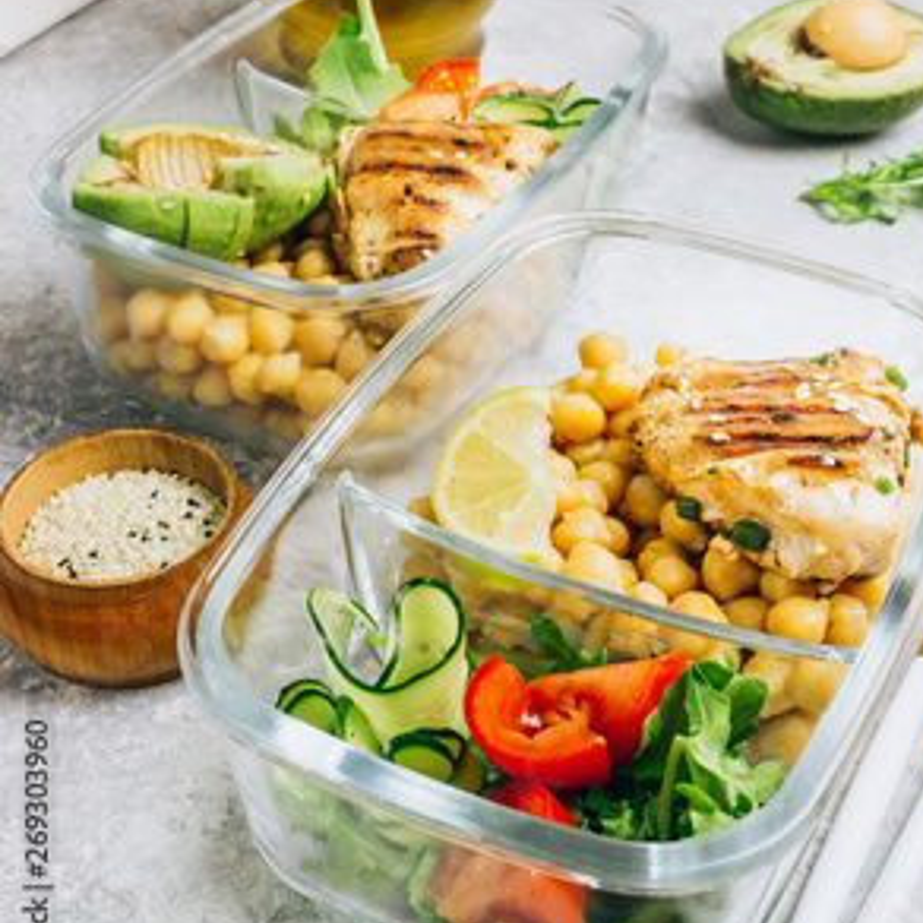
The green herb sprig located at (x=905, y=191) is how far from the camera (millimeters)? Roughly 966 mm from the viewpoint.
Which would the camera see as farther away: the spot at (x=488, y=848) or the glass meal prep container located at (x=384, y=542)? The farther one is the glass meal prep container located at (x=384, y=542).
what is distance between the grilled chicken breast located at (x=788, y=456) and the green herb sprig located at (x=905, y=191)
(in millimeters) ~264 mm
the depth at the red tomato piece located at (x=564, y=719) (millimeters)? Roughly 650 mm.
Compute the depth of the spot at (x=244, y=728) in camera coordinates. (in millimeters) The depth is 625 mm.
The glass meal prep container located at (x=384, y=542) to the red tomato piece located at (x=564, y=719), how far (millimeters)? Around 90 mm, point to point.
Estimate how far from the lens the grilled chicken breast located at (x=788, y=456) is. (in millimeters) I'd estimate 726 mm.
